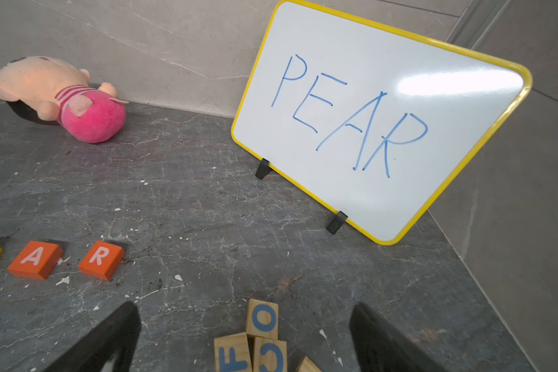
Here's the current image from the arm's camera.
Question: Which way, and how far, should the hand shift sideways to be centered on the orange block @ [99, 264]? No need to be exact.
Answer: Left: 15 centimeters.

Question: I'm aiming for the cube @ [261, 326]: left or right from here?
Answer: Right.

Question: Would the hand remain short of the cube @ [261, 326] following a 10 centimeters forward move along its axis? (yes/no)
Answer: No.

